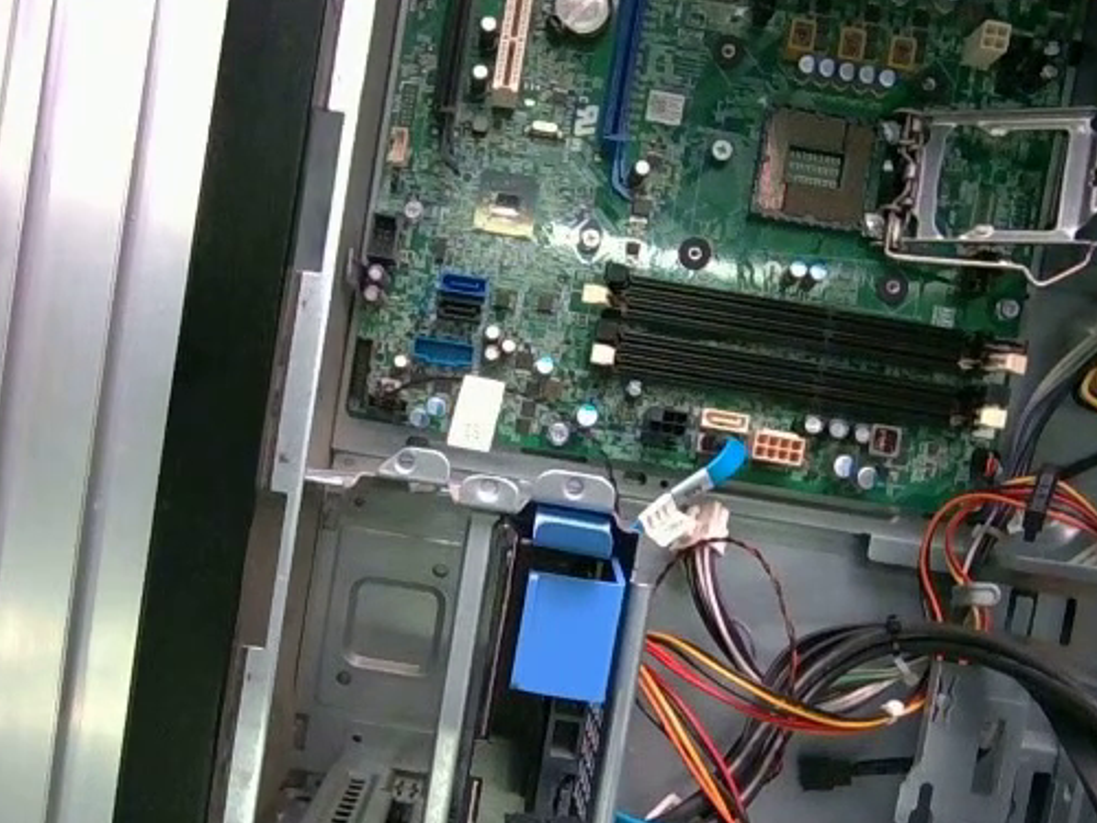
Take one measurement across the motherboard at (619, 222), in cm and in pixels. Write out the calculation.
Real size ~ 24.0 cm
Edges: (373, 205), (1036, 251)
Size in pixels = sqrt((1036 - 373)**2 + (251 - 205)**2) = 665 px
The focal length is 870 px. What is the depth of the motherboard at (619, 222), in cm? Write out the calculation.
Distance = focal length * real size / size in pixels = 870 * 24.0 / 665 = 31.4 cm
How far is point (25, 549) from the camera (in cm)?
34.5
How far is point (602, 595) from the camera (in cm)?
18.5
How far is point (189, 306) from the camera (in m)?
0.166
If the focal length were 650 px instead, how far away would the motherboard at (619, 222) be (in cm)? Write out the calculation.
Distance = focal length * real size / size in pixels = 650 * 24.0 / 665 = 23.5 cm
